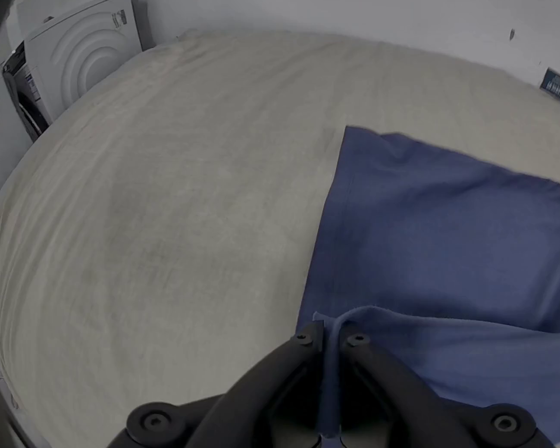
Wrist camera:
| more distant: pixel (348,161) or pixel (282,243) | pixel (348,161) |
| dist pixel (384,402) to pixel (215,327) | 14.3 centimeters |
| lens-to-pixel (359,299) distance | 16.1 centimeters |
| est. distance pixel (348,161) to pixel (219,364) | 21.8 centimeters |
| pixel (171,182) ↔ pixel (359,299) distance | 22.9 centimeters |
